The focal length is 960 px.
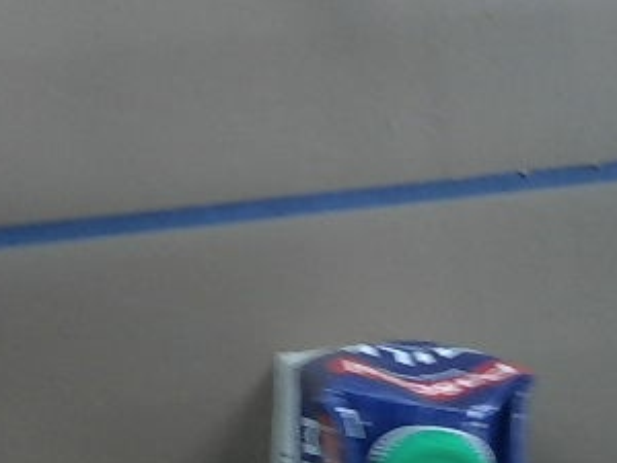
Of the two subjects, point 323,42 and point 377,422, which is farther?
point 323,42

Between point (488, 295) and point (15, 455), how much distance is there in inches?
8.74

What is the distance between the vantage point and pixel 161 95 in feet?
1.436

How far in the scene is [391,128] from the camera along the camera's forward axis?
1.454 ft

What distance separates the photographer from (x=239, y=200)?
0.436 m

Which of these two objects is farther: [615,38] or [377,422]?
[615,38]

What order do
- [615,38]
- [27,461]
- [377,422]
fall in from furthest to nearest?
[615,38] → [27,461] → [377,422]

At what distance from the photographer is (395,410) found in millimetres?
249

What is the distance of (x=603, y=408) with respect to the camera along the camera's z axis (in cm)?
43.8

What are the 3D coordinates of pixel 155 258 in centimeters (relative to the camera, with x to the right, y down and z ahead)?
(-6.9, 1.2, 43.1)

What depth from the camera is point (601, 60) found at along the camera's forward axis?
0.452 metres

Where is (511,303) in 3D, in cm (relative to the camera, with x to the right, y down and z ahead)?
(9.4, 3.3, 44.0)

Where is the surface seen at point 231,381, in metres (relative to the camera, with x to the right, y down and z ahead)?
(-0.034, 0.067, 0.429)

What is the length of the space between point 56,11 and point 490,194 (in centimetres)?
21.6

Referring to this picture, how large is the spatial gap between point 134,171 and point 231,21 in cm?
8.2

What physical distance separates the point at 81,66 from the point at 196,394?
0.513 ft

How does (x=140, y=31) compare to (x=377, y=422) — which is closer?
(x=377, y=422)

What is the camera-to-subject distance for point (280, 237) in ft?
1.429

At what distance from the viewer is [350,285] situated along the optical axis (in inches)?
17.16

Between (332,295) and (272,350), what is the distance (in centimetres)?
3.7

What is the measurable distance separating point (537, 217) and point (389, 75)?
0.314ft

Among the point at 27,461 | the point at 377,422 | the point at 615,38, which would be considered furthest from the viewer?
the point at 615,38

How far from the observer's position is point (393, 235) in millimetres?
439
